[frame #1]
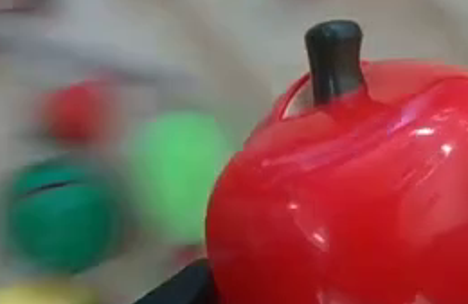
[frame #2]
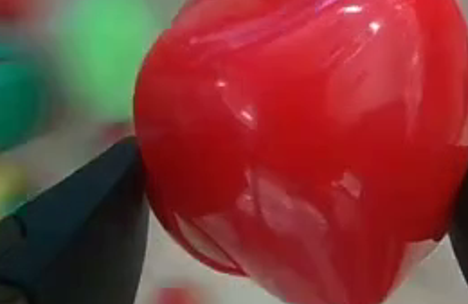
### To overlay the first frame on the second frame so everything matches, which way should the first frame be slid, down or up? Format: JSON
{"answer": "up"}

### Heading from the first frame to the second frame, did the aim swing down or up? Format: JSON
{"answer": "down"}

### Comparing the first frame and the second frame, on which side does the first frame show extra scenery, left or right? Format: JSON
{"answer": "left"}

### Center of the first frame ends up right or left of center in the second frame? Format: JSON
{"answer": "left"}

